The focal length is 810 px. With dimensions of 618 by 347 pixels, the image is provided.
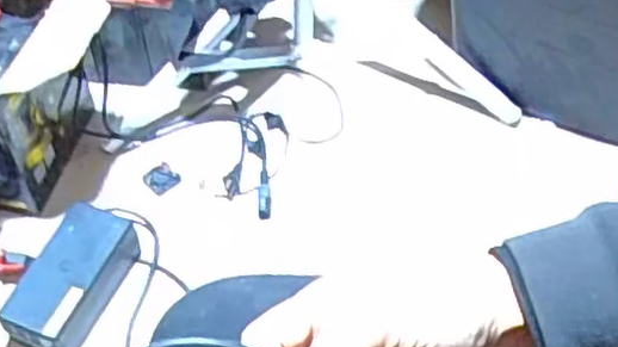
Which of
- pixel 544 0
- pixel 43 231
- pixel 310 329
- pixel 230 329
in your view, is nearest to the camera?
pixel 310 329

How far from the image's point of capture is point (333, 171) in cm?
108.4

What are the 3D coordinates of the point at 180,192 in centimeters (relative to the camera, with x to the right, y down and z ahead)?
(-16.0, 2.4, 102.2)

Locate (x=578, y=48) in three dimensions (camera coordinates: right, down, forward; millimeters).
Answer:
(329, -153, 978)

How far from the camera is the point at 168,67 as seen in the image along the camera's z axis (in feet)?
3.52

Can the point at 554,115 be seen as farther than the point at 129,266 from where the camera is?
Yes

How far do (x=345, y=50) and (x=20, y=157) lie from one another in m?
0.48

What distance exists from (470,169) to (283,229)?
0.27m

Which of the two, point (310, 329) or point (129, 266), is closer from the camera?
point (310, 329)

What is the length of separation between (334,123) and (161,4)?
11.11 inches

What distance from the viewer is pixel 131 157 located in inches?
41.52

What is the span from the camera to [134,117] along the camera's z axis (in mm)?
1185

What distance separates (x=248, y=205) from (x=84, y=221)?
19.9 centimetres

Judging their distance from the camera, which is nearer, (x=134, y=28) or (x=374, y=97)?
(x=134, y=28)

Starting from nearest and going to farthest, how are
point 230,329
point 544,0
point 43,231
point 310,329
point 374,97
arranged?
point 310,329 → point 230,329 → point 544,0 → point 43,231 → point 374,97

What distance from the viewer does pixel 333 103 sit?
1131 mm

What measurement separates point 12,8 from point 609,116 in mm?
758

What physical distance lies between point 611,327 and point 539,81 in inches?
28.29

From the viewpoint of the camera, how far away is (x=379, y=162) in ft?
3.58

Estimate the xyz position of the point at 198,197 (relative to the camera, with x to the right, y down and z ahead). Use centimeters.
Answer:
(-13.8, 3.0, 102.0)

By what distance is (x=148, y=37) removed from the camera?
3.407ft

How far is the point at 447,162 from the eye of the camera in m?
1.10

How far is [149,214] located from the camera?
1.02 m
